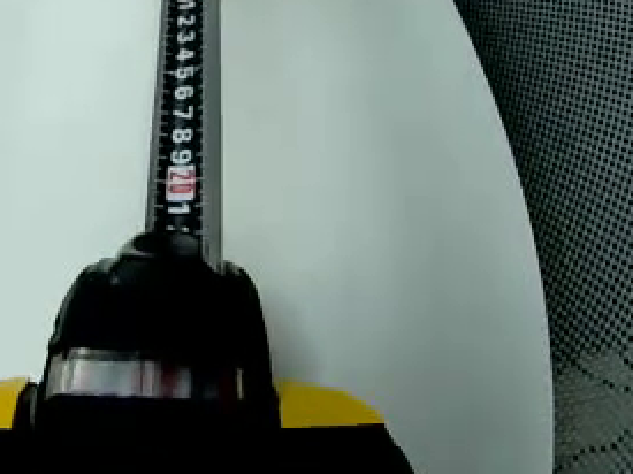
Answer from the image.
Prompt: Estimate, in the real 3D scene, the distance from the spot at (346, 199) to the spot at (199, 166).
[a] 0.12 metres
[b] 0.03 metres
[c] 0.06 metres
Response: c

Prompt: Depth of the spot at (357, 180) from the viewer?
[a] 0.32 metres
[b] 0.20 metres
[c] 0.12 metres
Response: b

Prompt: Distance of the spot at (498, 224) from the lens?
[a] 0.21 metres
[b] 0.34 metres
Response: a

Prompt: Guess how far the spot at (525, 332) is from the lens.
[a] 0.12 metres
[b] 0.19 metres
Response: b

